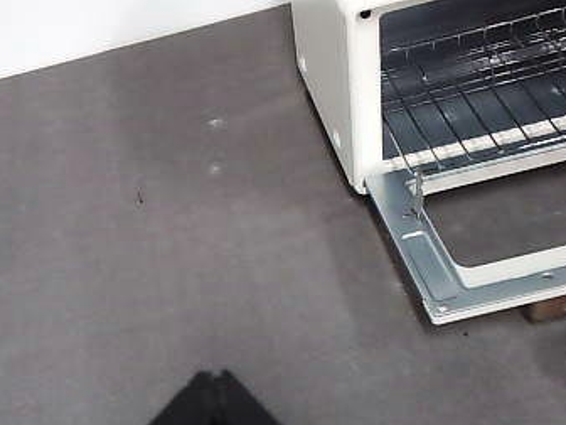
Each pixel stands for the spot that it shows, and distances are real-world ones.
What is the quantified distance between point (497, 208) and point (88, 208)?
364mm

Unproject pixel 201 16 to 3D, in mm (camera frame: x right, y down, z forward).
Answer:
(-97, -233, 914)

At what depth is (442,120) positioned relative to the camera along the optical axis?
0.698 metres

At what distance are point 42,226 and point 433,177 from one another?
353 mm

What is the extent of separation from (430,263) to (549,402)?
11.9cm

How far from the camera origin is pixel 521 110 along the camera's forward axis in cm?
70.0

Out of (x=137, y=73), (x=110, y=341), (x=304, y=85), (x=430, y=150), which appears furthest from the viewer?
(x=137, y=73)

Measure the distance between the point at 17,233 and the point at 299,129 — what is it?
288 millimetres

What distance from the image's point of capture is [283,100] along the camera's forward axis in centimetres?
79.1

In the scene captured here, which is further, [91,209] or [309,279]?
[91,209]

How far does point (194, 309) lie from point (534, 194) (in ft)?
0.972

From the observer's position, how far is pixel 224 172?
2.372 ft

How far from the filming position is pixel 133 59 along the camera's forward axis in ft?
2.898

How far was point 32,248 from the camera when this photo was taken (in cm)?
67.9

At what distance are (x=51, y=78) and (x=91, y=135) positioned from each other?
135mm

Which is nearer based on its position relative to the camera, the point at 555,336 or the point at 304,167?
the point at 555,336

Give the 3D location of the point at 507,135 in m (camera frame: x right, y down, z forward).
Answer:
(0.182, -0.062, 0.647)

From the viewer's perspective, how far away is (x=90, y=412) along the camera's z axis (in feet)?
1.808

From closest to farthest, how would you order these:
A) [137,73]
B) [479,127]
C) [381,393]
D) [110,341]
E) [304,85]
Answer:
[381,393], [110,341], [479,127], [304,85], [137,73]

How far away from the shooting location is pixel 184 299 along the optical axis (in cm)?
61.8

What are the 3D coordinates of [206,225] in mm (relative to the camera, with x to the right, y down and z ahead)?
(-68, 11, 676)

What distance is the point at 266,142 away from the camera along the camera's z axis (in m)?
0.748
